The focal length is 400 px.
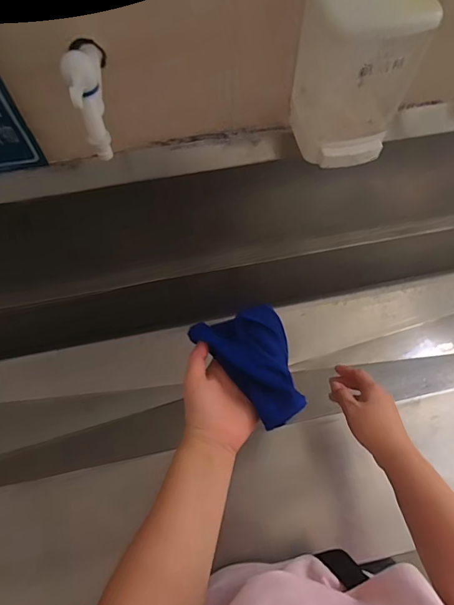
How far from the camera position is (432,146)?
33.92 inches

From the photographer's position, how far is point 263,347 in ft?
1.555

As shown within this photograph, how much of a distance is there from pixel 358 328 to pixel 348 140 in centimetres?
55.3

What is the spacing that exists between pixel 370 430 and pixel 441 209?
66.8 cm

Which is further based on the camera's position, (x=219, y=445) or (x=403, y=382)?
(x=403, y=382)

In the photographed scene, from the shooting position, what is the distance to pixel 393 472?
0.439 meters

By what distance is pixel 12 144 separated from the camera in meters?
0.496

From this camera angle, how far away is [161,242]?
802 millimetres

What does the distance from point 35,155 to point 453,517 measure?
0.623 m

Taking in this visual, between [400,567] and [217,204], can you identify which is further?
[217,204]

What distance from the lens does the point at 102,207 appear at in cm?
71.4

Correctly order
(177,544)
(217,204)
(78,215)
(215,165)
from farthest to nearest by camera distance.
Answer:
(217,204) → (78,215) → (215,165) → (177,544)

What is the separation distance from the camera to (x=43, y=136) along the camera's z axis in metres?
0.497

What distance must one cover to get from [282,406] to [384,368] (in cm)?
51.4

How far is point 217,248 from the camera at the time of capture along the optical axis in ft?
2.733

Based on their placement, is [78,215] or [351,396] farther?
[78,215]

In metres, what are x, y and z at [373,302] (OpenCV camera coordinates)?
(0.344, 0.001, 0.948)

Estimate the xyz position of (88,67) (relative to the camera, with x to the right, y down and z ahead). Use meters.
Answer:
(-0.126, -0.213, 0.366)

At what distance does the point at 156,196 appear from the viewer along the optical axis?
753mm

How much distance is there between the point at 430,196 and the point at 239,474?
724 mm

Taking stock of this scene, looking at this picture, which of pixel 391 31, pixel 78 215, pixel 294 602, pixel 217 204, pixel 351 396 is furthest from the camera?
pixel 217 204

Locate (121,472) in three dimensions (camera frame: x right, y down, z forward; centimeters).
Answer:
(-24.9, 40.2, 95.5)

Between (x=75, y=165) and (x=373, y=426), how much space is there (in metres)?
0.513
